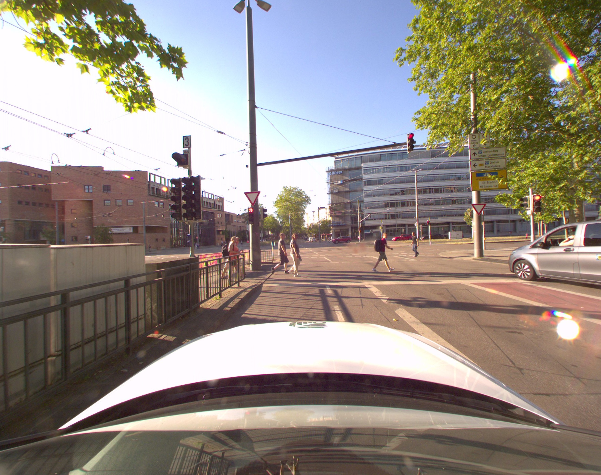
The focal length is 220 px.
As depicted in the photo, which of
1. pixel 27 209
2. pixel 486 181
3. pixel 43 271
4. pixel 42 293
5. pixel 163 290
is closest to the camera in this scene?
pixel 42 293

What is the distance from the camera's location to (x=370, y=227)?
6577 centimetres

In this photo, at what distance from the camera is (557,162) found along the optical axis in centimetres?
1187

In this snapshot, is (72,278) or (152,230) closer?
(72,278)

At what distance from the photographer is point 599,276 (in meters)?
5.45

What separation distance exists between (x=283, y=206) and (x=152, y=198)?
35238mm

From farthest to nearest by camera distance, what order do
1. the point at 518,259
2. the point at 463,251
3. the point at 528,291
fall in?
the point at 463,251
the point at 518,259
the point at 528,291

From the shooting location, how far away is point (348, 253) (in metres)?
20.3

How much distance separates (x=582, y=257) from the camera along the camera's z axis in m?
5.76

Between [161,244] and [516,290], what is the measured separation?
234 ft

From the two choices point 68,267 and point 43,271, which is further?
point 68,267

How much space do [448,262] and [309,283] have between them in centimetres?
905

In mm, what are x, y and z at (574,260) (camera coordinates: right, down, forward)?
(7178, 637, 5975)

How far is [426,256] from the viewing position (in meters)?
16.5

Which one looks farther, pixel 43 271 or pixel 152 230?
pixel 152 230

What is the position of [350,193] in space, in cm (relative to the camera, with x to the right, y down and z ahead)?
(1362, -1254, 6742)

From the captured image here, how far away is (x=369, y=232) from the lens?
216 feet

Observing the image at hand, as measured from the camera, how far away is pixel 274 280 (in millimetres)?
8454

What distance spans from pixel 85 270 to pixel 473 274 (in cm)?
1087

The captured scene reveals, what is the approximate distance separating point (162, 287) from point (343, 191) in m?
65.6

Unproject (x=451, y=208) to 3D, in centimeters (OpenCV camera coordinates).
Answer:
(4003, -754, 6115)

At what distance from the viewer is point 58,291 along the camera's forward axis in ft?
6.71

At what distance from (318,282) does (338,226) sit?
61.0 m
